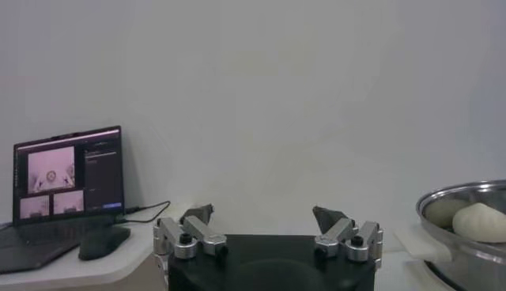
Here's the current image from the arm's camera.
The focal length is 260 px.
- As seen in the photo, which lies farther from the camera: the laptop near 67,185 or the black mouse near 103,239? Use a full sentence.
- Between the laptop near 67,185 and the black mouse near 103,239, the one lying at greater depth is the laptop.
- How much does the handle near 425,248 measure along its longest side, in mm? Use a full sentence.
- At its longest, the handle near 425,248 measures roughly 70 millimeters.
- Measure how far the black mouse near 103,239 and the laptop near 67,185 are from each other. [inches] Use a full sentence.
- distance from the black mouse near 103,239 to the laptop near 67,185 is roughly 14.1 inches
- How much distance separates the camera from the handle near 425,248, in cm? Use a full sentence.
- The distance from the camera to the handle near 425,248 is 34.1 centimeters.
